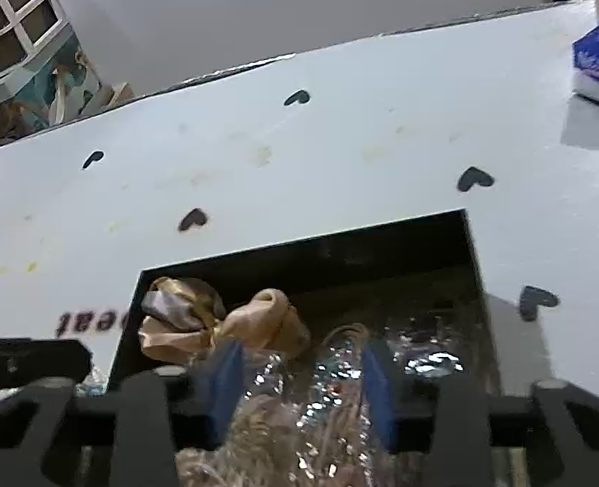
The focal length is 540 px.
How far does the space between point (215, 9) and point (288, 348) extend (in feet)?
3.650

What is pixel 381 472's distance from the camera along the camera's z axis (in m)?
0.254

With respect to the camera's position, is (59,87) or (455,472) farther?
(59,87)

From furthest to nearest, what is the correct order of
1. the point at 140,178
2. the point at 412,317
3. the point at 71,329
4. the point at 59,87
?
the point at 59,87 → the point at 140,178 → the point at 71,329 → the point at 412,317

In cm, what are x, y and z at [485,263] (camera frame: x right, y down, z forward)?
(12.0, 1.4, 33.3)

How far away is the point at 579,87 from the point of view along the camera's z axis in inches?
15.48

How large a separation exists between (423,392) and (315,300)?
23.8 centimetres

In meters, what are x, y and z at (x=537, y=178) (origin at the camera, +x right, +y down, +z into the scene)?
(0.174, -0.046, 0.363)

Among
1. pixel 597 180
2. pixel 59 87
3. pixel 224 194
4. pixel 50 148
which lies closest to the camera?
pixel 597 180

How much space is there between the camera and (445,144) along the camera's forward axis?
42.2 cm

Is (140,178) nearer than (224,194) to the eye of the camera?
No

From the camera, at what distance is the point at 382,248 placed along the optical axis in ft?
0.981

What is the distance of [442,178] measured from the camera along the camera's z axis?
0.399m

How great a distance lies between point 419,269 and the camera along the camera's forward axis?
30.9cm

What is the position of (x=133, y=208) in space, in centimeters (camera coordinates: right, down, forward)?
(-16.5, -3.4, 51.4)

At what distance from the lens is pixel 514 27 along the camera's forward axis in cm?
50.5

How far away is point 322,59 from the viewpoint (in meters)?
0.584

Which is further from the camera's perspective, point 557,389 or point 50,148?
point 50,148

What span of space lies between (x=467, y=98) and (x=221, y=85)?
1.017ft

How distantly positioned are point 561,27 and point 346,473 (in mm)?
475

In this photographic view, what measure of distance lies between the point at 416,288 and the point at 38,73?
1.163m

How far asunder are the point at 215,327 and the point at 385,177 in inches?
7.35

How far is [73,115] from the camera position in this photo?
49.79 inches
